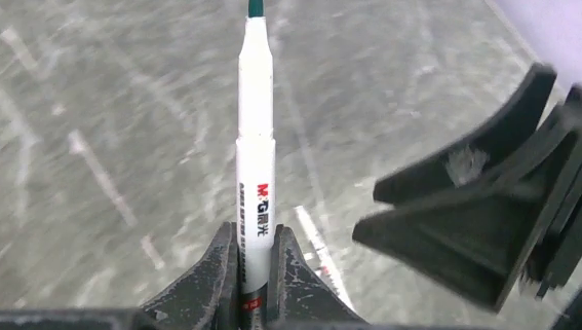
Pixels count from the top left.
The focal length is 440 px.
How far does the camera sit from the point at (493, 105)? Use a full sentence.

Looking through the camera, the point at (493, 105) is about 58.9 centimetres away.

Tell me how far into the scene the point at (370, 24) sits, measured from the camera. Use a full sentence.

The point at (370, 24) sits 56.3 centimetres from the camera.

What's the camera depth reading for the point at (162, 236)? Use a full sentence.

Relative to the camera, the point at (162, 236) sits at a depth of 37.6 centimetres.

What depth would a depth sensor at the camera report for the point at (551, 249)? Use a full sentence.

Measured from the camera, the point at (551, 249) is 20.7 centimetres away.

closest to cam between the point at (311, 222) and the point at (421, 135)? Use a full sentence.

Looking at the point at (311, 222) and the point at (421, 135), the camera sits closer to the point at (311, 222).

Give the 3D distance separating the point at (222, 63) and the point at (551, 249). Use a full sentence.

Between the point at (222, 63) and the point at (551, 249), the distance is 35.3 centimetres.

